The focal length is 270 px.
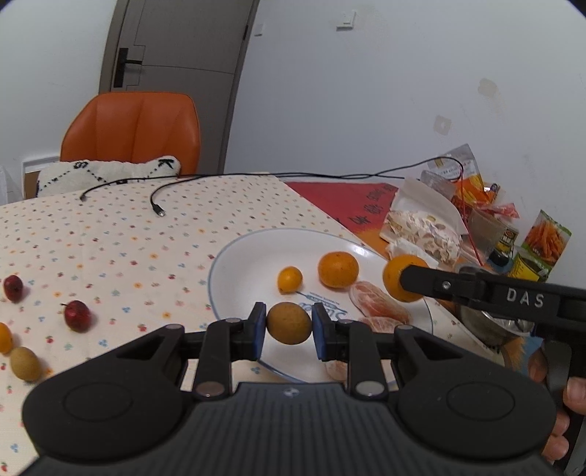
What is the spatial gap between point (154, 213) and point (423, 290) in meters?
0.352

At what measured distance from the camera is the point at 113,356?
0.212 feet

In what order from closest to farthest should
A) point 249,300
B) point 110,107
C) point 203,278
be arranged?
point 249,300 < point 203,278 < point 110,107

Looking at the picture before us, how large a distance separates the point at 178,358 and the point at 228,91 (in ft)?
5.979

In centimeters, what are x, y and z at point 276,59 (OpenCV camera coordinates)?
(-8.1, -100.0, 122.7)

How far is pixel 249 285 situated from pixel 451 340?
0.230m

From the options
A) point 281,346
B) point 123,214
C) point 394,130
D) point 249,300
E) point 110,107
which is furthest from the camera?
point 394,130

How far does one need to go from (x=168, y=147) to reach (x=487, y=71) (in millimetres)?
1003

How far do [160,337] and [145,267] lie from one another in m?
0.201

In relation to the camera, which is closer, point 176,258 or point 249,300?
point 249,300

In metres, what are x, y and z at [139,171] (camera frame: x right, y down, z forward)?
(-0.434, -0.211, 0.672)

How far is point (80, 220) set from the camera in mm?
295

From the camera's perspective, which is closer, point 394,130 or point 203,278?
point 203,278

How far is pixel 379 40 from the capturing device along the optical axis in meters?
0.770

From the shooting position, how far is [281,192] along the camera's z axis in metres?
0.530

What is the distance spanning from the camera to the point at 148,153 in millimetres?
742

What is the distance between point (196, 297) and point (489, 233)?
1.693ft

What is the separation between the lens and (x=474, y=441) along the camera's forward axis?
35 mm

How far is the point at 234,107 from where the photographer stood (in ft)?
5.288

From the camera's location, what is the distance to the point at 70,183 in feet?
1.820

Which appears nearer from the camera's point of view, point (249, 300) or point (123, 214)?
point (249, 300)

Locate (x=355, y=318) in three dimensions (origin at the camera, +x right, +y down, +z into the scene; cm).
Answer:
(6.3, 7.2, 25.8)

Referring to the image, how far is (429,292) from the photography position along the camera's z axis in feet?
0.518
